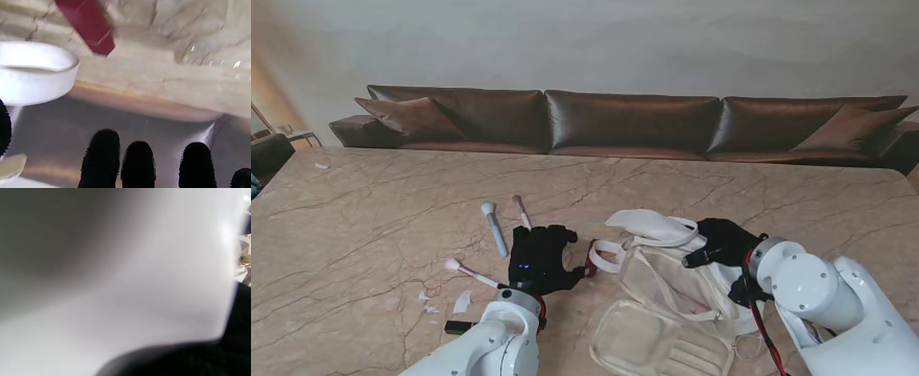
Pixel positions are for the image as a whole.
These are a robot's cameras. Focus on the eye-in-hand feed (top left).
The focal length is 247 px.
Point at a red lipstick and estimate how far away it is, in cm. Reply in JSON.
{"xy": [83, 11], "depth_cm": 14.9}
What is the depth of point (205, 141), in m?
0.461
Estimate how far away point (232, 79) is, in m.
0.255
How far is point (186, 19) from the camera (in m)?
0.152
